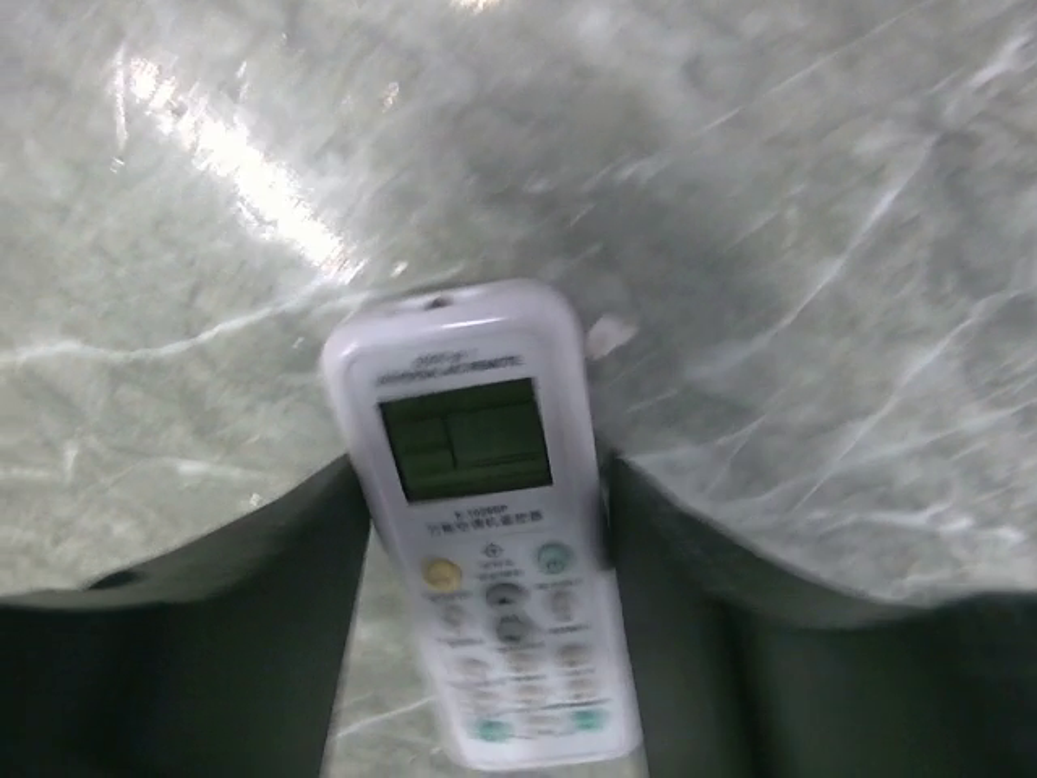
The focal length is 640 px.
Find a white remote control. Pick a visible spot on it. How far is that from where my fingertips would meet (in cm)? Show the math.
Where the fingertips would meet: at (491, 468), depth ~ 14.9 cm
White remote control: at (459, 388), depth ~ 11.6 cm
Forward = object depth - fingertip depth = 11.6 - 14.9 = -3.3 cm
Right of the fingertips ~ -0.4 cm
Down from the fingertips ~ -1.9 cm
Total distance = sqrt(forward**2 + right**2 + down**2) = sqrt((-3.3)**2 + (-0.4)**2 + (-1.9)**2) = 3.8 cm
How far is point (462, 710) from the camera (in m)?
0.150
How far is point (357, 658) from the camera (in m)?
0.183
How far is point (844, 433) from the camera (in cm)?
14.7
